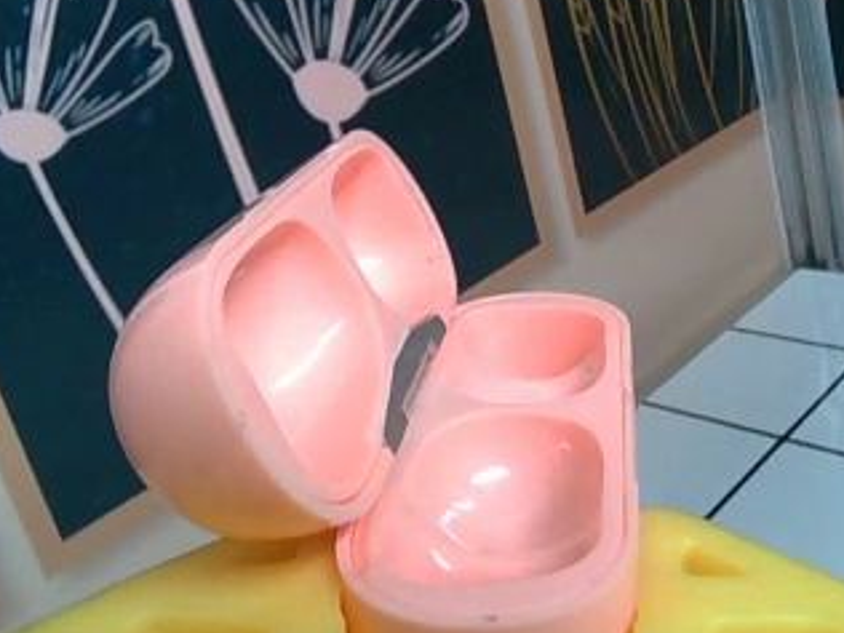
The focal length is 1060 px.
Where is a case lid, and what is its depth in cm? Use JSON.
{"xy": [255, 332], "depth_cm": 7.7}
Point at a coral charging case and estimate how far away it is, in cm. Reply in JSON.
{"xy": [484, 546], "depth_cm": 7.6}
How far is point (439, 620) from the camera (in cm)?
6.6
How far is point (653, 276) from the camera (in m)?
0.711
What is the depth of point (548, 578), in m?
0.069
